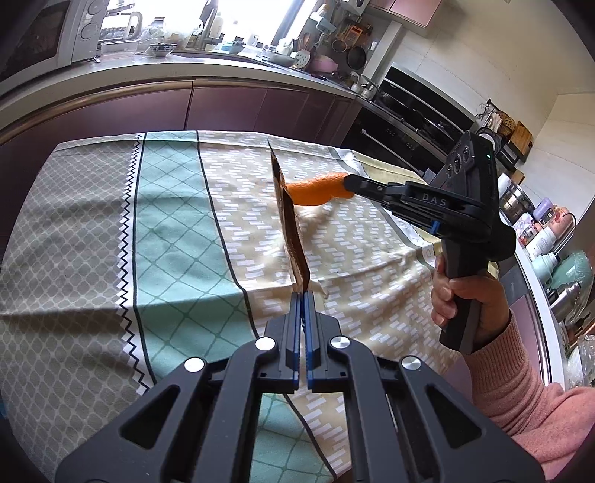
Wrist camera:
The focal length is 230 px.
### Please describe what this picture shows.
In a kitchen, a black gripper holds a thin brown item above a table with a patchwork-patterned covering, while a person in a pink sleeve holds a black device with an orange tip against it.

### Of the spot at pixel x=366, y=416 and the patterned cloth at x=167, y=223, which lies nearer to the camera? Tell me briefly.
The spot at pixel x=366, y=416 is nearer.

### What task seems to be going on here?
Handling a thin item with two grippers

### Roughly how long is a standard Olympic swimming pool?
50 metres

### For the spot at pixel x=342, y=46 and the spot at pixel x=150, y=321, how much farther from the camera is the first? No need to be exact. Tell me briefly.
Something like 1358 mm.

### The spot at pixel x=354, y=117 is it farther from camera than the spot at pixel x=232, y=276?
yes

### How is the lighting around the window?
Very bright, washed out

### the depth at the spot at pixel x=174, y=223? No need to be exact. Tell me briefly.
It's roughly 191 mm from the lens.

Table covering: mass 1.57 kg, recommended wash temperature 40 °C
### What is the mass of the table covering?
1.57 kg

